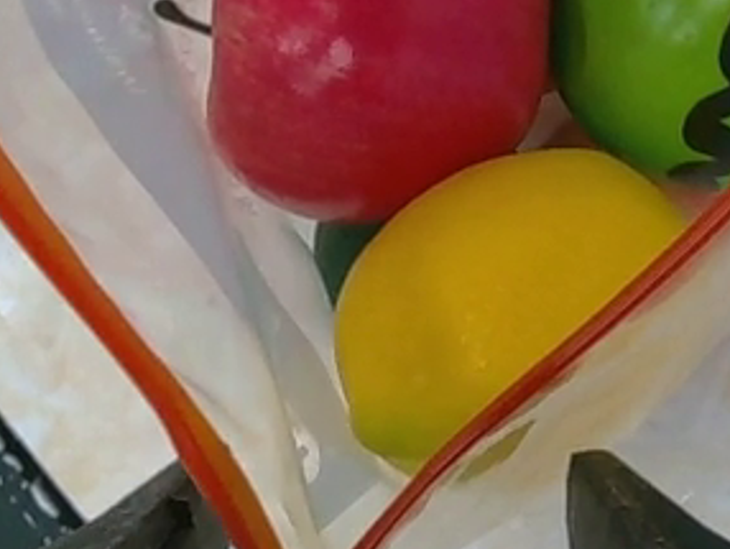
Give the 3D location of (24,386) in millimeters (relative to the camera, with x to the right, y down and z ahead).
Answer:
(-122, 41, 364)

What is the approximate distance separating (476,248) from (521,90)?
0.120 feet

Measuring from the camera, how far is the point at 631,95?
0.194 m

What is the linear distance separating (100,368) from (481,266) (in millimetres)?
215

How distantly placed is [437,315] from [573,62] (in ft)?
0.205

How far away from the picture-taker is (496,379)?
175 mm

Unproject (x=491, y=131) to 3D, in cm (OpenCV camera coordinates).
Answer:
(2.5, -2.8, 19.6)

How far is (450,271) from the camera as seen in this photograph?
182 millimetres

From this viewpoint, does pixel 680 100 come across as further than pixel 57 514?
No

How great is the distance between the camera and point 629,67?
193 mm

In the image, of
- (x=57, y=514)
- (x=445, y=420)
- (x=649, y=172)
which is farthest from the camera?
(x=57, y=514)

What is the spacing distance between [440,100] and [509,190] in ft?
0.069

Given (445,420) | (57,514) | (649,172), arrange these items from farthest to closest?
(57,514)
(649,172)
(445,420)

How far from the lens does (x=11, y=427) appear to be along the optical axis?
0.363 m

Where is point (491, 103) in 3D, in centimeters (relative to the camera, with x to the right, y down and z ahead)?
(2.4, -3.3, 19.3)

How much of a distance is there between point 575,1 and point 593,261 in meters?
0.055

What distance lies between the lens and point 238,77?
0.631 feet

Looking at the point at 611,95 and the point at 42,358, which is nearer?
the point at 611,95

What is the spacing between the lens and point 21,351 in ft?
1.202

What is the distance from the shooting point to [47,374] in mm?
363

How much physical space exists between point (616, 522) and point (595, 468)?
0.016 meters

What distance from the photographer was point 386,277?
0.622 feet

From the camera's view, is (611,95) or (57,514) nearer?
(611,95)
